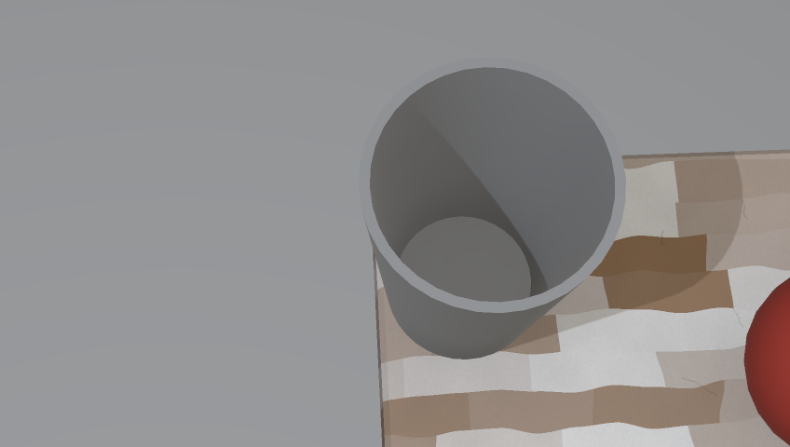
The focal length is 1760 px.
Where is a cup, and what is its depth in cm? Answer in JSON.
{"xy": [487, 200], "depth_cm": 57.3}
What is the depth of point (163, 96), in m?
1.56
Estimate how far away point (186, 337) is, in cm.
150.3
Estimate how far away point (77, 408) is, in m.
1.48
